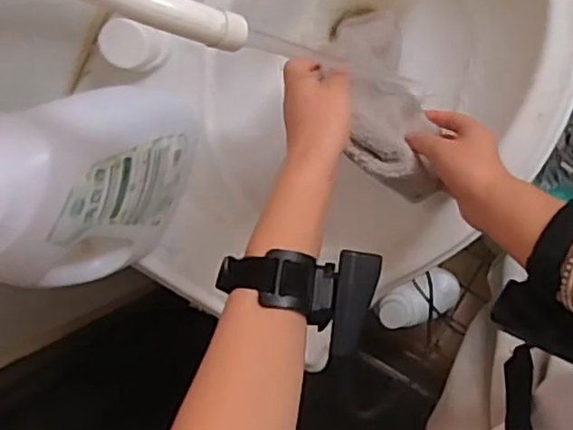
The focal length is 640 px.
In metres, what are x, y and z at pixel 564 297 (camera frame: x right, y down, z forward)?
(0.170, 0.052, 0.377)

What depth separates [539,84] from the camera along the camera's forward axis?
20.91 inches

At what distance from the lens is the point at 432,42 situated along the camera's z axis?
2.146ft

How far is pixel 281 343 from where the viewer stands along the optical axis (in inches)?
15.73

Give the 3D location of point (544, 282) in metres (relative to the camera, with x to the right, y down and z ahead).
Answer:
(0.165, 0.045, 0.395)

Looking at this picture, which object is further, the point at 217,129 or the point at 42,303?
the point at 42,303

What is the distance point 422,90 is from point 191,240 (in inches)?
10.80

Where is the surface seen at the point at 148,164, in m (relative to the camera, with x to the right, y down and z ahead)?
(-0.110, -0.045, 0.576)

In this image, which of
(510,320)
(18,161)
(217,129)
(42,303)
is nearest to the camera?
(510,320)

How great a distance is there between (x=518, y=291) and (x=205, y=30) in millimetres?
253

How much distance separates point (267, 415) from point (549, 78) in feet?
1.183

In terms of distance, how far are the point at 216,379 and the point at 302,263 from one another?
3.29 inches

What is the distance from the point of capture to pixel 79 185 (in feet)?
1.638

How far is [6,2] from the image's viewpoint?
21.88 inches

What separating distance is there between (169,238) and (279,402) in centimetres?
31.2

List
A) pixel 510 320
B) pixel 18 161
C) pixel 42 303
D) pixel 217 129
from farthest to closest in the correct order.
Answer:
pixel 42 303
pixel 217 129
pixel 18 161
pixel 510 320

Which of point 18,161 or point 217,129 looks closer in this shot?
point 18,161

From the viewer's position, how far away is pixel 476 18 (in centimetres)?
61.7

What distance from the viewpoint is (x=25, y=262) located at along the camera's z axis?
20.25 inches

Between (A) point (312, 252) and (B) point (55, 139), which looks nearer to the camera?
(A) point (312, 252)

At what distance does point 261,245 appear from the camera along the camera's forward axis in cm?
42.1

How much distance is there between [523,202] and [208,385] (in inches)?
8.74

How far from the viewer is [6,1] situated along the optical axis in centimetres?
55.5
